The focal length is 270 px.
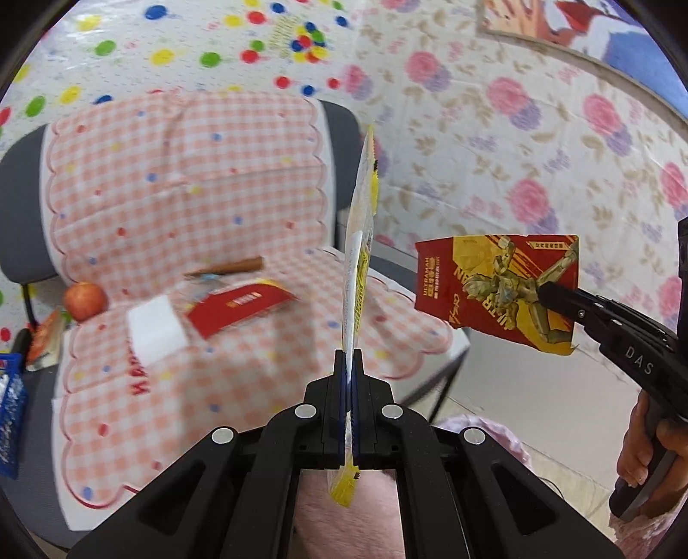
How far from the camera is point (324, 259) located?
56.3 cm

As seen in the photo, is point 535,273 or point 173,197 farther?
point 173,197

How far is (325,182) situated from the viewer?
1.729ft

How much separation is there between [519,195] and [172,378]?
74.0cm

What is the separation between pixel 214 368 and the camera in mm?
257

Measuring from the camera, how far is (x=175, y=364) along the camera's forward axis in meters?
0.247

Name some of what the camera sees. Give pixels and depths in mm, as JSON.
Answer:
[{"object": "red-gold Ultraman card pack", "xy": [495, 288], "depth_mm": 191}, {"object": "chair", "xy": [180, 207], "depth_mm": 368}]

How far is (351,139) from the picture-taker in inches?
20.96

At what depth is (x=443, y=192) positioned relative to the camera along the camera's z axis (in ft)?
2.105

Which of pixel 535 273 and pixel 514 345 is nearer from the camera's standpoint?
pixel 535 273

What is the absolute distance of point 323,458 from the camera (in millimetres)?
65

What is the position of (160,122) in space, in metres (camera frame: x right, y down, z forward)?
(-0.296, -0.271, 0.277)

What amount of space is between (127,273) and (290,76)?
25.02 inches

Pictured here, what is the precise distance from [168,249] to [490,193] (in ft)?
2.330

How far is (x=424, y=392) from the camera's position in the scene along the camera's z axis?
1.040 feet

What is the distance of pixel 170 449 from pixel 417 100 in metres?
0.867

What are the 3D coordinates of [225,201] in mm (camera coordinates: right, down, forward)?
(-212, -161, 414)

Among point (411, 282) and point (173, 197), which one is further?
point (411, 282)
